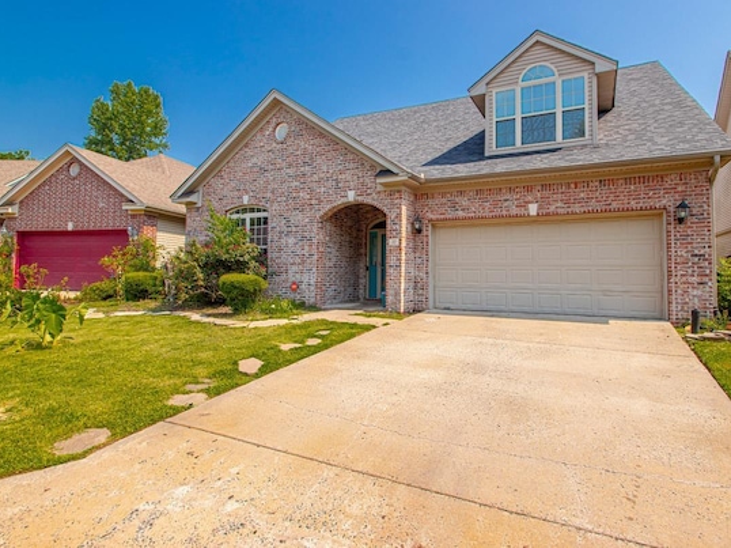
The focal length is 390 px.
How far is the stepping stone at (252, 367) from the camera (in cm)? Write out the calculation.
Endpoints: (237, 363), (264, 363)
Physical size ~ 35.6 cm
Size in pixels = 264 - 237 = 27 px
Depth = focal length * physical size / size in pixels = 390 * 35.6 / 27 = 514.2 cm
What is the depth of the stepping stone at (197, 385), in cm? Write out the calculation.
Endpoints: (186, 390), (212, 381)
Physical size ~ 32.2 cm
Size in pixels = sqrt((212 - 186)**2 + (390 - 381)**2) = 28 px
Depth = focal length * physical size / size in pixels = 390 * 32.2 / 28 = 448.5 cm
